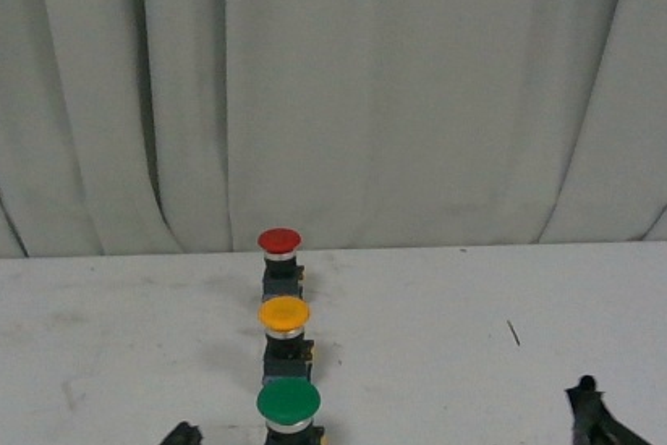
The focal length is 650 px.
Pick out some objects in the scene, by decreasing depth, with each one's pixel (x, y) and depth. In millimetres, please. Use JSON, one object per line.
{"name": "red push button", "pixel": [274, 241], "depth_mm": 563}
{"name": "yellow push button", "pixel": [280, 316], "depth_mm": 459}
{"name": "green push button", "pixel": [282, 402], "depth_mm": 383}

